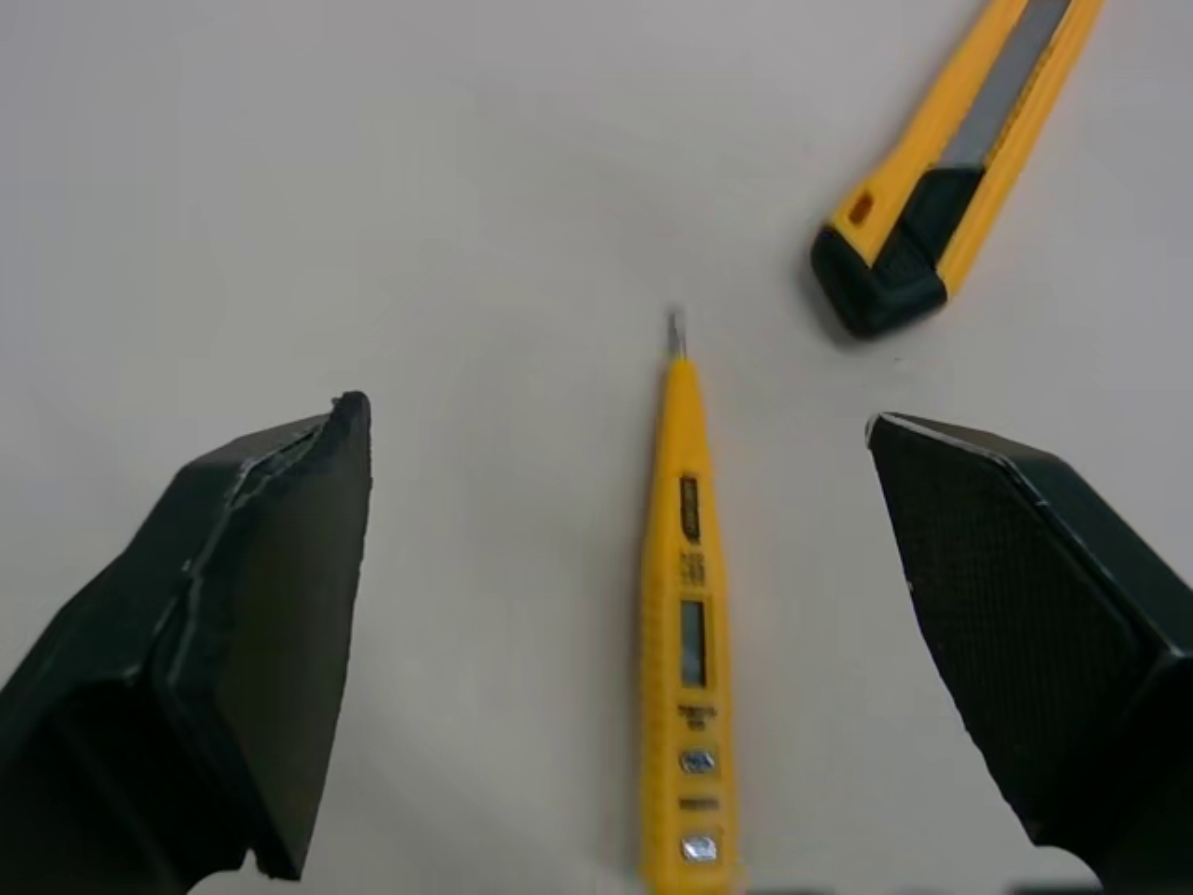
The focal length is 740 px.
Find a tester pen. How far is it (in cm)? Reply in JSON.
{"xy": [683, 616], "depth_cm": 14.5}
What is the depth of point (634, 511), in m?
0.16
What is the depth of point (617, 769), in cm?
14.1
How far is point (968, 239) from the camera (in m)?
0.18
